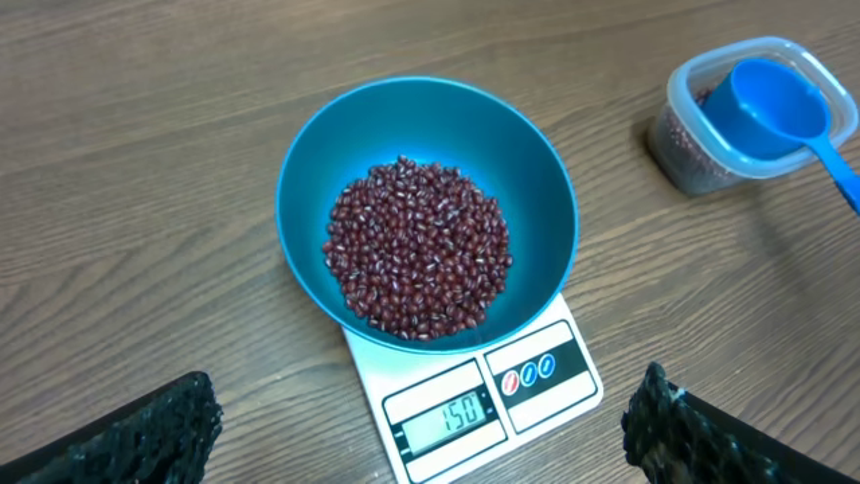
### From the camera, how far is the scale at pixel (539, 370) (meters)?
0.296 m

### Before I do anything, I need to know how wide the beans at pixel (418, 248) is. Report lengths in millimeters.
120 mm

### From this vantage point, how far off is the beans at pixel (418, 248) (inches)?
10.8 in

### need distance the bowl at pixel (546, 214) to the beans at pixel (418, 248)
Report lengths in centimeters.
8.2 cm

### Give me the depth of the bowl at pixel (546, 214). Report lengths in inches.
10.7 in

